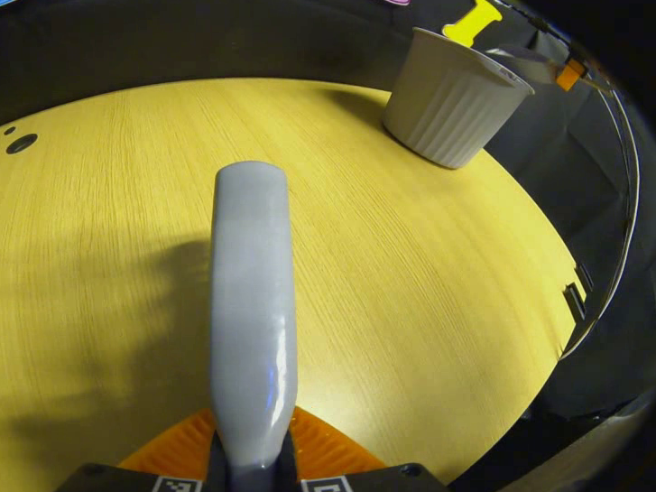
Give the 3D distance separating the spot at pixel (193, 467) and the spot at pixel (456, 134). No need to be exact. Write numbers in words.
Fifty-three centimetres
Give the 3D distance separating the bare wooden desktop near (83, 244) and the spot at pixel (233, 413). No need to be exact. Write numbers in words.
Twenty-one centimetres
Give the 3D distance separating the spot at pixel (238, 136) and the spot at pixel (334, 112). No need to be exact. Write numbers in words.
Twenty-two centimetres
Give the 3D distance separating the spot at pixel (145, 121) and the spot at pixel (180, 453). No need to be exact. Write numbers in words.
Forty-one centimetres
